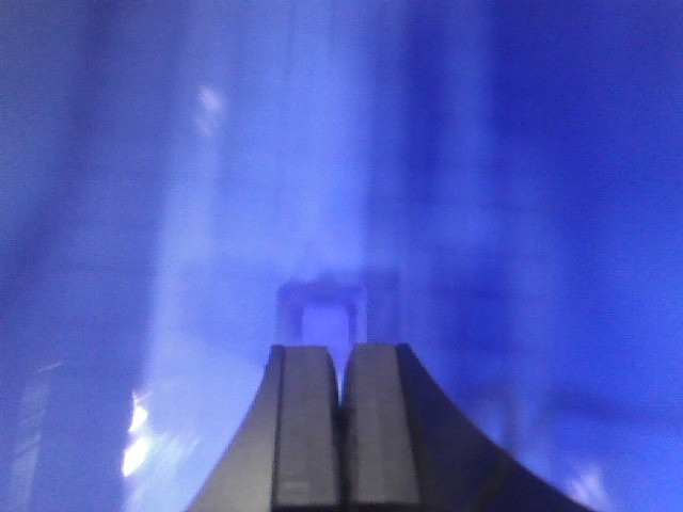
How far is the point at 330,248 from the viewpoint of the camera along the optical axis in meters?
0.312

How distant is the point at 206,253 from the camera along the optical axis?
12.29 inches

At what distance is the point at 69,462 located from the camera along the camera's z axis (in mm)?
284

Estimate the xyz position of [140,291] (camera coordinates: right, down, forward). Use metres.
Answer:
(-0.116, 0.032, 0.306)

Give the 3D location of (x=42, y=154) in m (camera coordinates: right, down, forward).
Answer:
(-0.181, -0.050, 0.322)

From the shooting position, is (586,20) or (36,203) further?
(586,20)

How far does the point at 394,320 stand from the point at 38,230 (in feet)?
0.698

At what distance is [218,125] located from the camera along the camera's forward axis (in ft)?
1.100

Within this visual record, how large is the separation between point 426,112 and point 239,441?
0.952 feet

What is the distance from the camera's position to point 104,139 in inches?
13.02

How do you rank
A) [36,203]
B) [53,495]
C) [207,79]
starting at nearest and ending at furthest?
[53,495]
[36,203]
[207,79]

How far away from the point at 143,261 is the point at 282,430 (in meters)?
0.253

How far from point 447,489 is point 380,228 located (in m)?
0.251

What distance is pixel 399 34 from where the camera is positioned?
1.157 feet

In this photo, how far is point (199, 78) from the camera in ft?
1.130

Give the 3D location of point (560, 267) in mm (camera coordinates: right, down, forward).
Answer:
(128, 18, 312)

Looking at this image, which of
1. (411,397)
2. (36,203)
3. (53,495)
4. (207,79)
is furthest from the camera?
(207,79)

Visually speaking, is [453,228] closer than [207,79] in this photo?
Yes

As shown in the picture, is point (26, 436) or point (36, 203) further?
point (36, 203)

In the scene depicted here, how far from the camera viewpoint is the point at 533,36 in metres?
0.351

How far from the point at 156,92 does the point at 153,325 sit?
0.490 ft

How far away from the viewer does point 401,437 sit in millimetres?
78
